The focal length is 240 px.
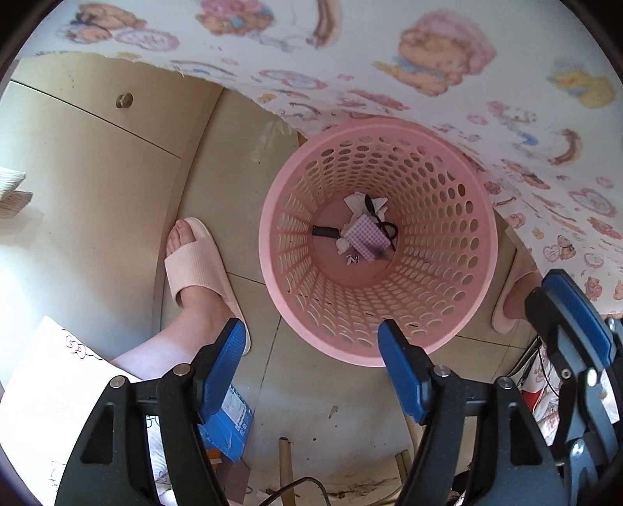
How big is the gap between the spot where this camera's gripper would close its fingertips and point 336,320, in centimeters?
14.8

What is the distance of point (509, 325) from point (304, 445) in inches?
23.80

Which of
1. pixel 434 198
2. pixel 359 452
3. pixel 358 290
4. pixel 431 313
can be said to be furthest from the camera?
pixel 359 452

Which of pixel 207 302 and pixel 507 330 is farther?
pixel 507 330

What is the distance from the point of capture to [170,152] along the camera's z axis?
1.020ft

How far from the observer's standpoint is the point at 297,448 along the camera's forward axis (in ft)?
1.618

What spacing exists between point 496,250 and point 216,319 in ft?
1.290

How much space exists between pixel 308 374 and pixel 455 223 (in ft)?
1.281

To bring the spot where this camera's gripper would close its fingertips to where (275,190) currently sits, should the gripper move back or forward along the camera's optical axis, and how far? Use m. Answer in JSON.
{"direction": "forward", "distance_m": 0.068}

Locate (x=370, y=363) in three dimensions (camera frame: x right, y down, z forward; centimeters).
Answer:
(5.9, 10.0, 21.2)

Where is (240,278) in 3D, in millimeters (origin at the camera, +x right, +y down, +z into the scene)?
(-129, 34, 431)

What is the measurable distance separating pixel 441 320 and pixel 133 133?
43.4 cm

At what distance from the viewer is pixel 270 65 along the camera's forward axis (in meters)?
0.079

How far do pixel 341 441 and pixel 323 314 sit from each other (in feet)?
1.546

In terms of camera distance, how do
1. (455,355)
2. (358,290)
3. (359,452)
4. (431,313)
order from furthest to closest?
(359,452), (455,355), (358,290), (431,313)

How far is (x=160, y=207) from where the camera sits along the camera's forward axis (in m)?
0.342

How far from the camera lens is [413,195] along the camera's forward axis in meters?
0.323

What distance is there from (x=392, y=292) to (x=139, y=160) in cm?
41.7

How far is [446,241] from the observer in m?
0.288

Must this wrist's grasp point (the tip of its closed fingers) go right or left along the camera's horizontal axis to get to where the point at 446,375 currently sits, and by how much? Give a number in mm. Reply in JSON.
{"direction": "right", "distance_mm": 48}

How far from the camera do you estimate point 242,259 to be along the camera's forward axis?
1.401ft

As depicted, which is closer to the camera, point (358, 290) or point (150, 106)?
point (150, 106)

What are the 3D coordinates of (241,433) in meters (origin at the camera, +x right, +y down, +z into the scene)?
(-0.143, 0.361, 0.385)

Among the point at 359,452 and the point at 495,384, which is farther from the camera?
the point at 359,452

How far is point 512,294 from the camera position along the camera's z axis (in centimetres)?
39.7

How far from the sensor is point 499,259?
1.372 ft

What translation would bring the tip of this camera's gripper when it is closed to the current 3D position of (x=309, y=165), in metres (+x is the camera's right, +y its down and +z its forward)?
(0.000, -0.128, 0.093)
